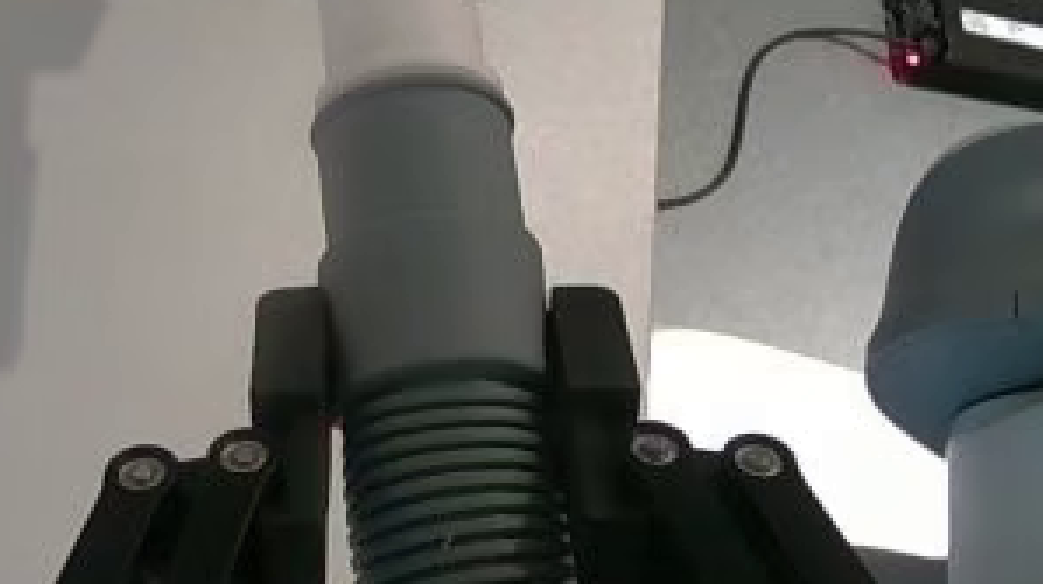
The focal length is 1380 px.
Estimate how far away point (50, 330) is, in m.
0.283
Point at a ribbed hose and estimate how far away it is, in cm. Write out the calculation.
Pixel: (453, 494)
Endpoints: (352, 518), (557, 498)
Span in pixels = √((557 - 352)² + (518 - 498)²) = 206 px
Actual span ≈ 2.5 cm
Depth = focal length × actual span / span in pixels = 1380 × 2.5 / 206 = 16.7 cm
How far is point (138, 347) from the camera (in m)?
0.291
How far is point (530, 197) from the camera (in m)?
0.335
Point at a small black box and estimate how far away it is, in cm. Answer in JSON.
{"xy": [974, 40], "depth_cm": 178.2}
